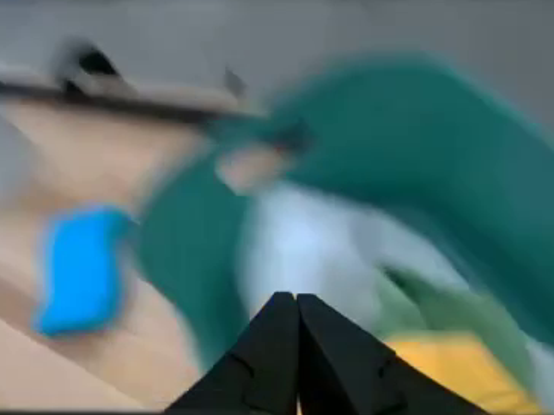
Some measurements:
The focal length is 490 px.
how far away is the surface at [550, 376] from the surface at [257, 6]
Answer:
about 221.9 centimeters
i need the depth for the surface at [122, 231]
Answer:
about 41.4 centimeters
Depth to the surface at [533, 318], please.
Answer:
about 27.7 centimeters
